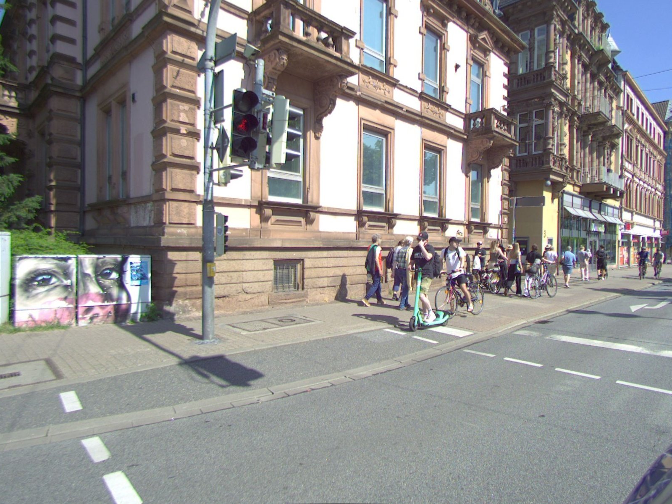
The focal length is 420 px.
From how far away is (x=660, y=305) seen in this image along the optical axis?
454 inches

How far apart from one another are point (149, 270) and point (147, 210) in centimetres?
139

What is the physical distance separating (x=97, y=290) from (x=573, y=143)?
26886mm

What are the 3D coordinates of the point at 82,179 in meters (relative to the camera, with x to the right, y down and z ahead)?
(-7.14, -1.98, 11.84)

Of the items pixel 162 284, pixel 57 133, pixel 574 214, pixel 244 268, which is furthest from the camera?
pixel 574 214

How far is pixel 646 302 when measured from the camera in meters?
12.6

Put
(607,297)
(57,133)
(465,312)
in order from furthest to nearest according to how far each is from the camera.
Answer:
(607,297) > (57,133) > (465,312)

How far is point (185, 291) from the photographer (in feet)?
26.3

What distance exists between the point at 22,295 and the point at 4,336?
65 centimetres

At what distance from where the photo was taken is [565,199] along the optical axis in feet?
75.8

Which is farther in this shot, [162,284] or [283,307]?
[283,307]

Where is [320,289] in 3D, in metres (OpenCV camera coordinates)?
(-0.38, 0.90, 10.58)

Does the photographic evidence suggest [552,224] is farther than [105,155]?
Yes

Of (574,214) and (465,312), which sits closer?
(465,312)

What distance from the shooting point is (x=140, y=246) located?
8.73 meters

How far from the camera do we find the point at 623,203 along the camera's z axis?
3396 centimetres

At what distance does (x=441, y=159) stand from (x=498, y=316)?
284 inches

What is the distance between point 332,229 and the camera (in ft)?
36.1

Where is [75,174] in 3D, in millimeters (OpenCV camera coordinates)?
(-7327, -2082, 11790)

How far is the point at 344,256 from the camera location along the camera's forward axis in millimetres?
11138

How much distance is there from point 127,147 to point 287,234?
3.99 meters

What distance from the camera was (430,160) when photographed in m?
15.1

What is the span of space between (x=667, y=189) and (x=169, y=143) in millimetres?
59314
